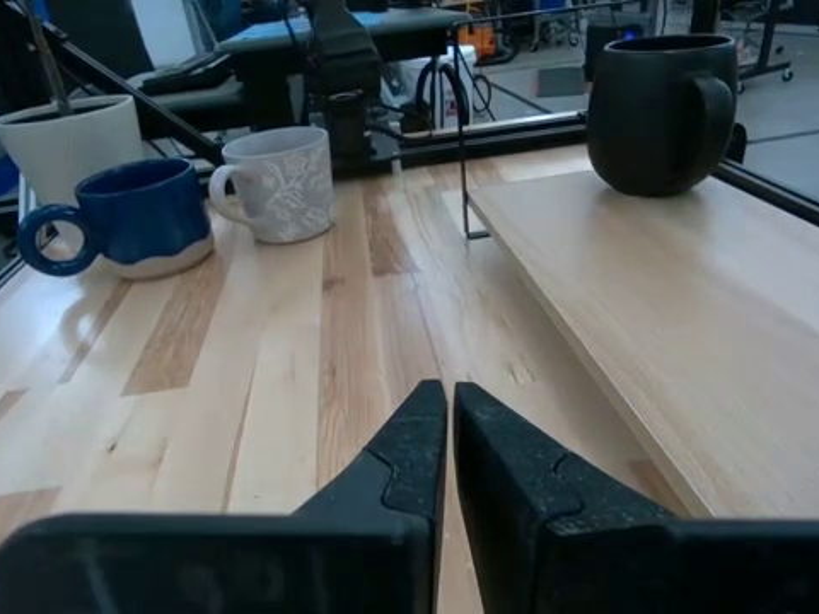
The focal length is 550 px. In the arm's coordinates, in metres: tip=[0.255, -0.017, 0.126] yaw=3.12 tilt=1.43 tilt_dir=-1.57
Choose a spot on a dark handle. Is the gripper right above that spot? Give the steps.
Dark handle: pixel (715, 92)
Spot straight below the gripper: below the image
Gap right in the image ≈ 0.203 m
Gap up in the image ≈ 0.309 m
Image right, in the arm's axes = (cos(yaw), sin(yaw)) = (cos(3.12), sin(3.12)) = (-1.000, 0.022)
Image up, in the arm's axes = (-sin(yaw), cos(yaw)) = (-0.022, -1.000)
Move = gap right * image right + gap up * image up = 0.203 * (-1.000, 0.022) + 0.309 * (-0.022, -1.000) = (-0.210, -0.305) m
Target = tip + move = (0.255, -0.017) + (-0.210, -0.305) = (0.045, -0.322) m
Distance to move = sqrt((-0.210)^2 + (-0.305)^2) = 0.370 m
Lined up (within 0.02 m)? 0.370 >= 0.02, so no
